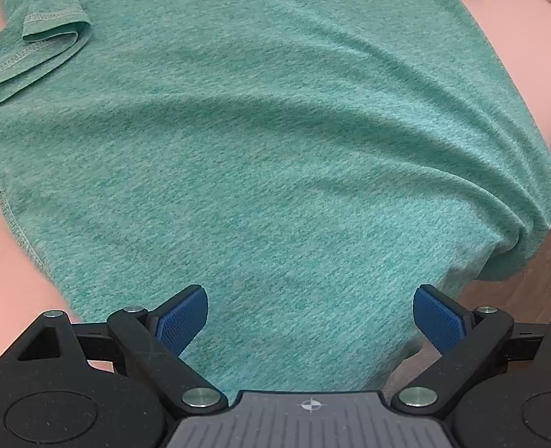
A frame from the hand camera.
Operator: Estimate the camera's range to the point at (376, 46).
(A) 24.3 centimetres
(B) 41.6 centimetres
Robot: (A) 24.3 centimetres
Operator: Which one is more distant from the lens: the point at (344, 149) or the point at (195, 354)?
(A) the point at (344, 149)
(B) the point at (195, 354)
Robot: (A) the point at (344, 149)
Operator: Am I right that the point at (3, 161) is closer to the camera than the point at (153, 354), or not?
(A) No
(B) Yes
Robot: (A) No
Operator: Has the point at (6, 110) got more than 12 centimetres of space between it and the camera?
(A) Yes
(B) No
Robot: (A) Yes
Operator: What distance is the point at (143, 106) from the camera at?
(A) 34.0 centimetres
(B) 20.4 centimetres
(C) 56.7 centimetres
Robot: (B) 20.4 centimetres
